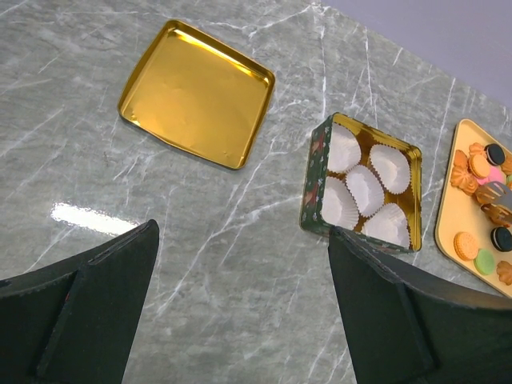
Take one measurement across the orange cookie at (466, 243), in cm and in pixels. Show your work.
Real span: about 4.9 cm
Edge pixels: (466, 232), (466, 260)
Apparent span = 260 - 232 = 28 px
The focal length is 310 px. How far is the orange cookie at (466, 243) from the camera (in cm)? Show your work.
Distance from the camera = focal length * real span / apparent span = 310 * 4.9 / 28 = 54.2 cm
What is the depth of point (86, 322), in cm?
8.7
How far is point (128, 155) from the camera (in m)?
0.377
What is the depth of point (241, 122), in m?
0.445
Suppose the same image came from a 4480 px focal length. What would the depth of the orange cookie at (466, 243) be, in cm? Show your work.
Distance from the camera = focal length * real span / apparent span = 4480 * 4.9 / 28 = 784.0 cm
